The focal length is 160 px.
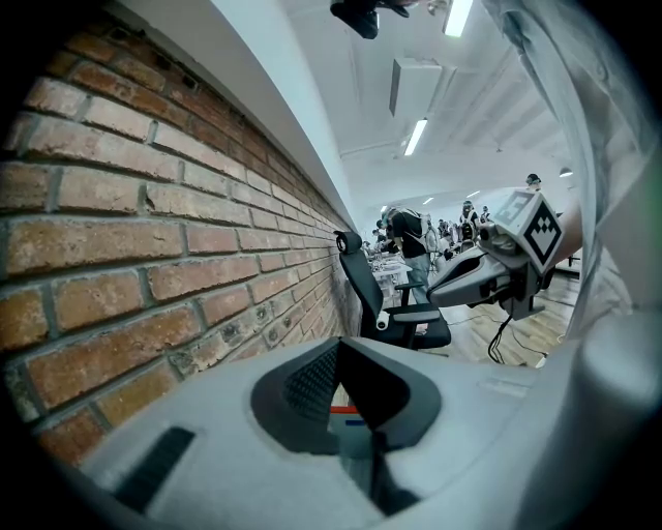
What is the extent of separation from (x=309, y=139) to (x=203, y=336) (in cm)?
63.7

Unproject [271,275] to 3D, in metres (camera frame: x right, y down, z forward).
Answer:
(-0.167, 0.039, 0.402)

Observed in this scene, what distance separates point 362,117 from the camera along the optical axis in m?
1.912

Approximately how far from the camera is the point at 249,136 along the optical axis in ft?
1.192

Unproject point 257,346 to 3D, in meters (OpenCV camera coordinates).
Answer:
(-0.163, 0.181, 0.290)

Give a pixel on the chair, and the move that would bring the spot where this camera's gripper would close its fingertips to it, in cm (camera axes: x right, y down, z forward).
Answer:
[397, 306], offset (54.8, 34.0, 115.7)

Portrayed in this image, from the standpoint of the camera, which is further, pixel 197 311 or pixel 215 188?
pixel 215 188

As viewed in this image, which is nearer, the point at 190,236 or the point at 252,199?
the point at 190,236

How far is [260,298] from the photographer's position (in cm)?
34.0

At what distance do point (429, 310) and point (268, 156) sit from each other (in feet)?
4.463

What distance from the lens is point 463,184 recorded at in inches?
135.92

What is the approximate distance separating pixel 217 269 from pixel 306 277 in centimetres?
40.1

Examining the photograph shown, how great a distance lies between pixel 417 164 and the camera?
3265 millimetres

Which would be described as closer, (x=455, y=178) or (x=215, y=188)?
(x=215, y=188)

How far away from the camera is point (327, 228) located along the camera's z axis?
1180mm

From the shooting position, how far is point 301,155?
1.865 feet

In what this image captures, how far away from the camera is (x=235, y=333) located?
0.811ft

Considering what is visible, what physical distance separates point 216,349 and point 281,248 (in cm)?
33.7
